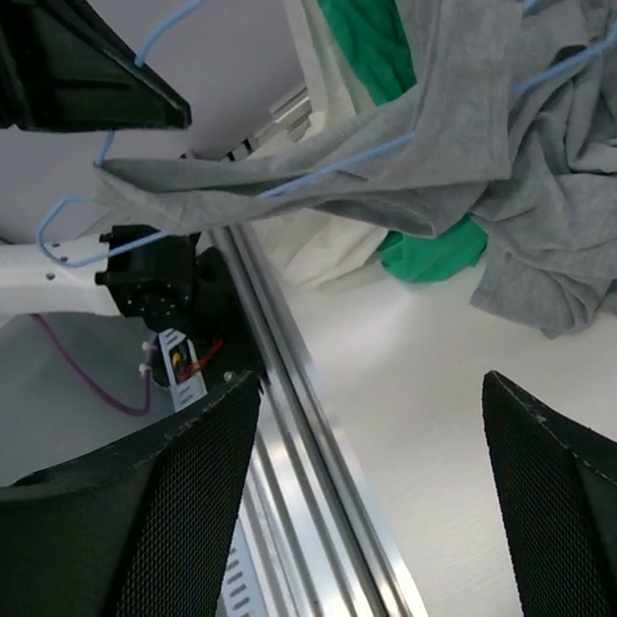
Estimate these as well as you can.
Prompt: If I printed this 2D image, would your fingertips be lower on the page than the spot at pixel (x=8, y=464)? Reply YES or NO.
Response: NO

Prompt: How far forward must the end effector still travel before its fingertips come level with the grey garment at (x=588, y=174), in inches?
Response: 9.4 inches

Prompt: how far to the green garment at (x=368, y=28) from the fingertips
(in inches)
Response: 13.2 inches

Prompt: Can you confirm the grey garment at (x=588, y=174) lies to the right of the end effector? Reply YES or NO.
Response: YES

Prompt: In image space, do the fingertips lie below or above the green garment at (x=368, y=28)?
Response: below

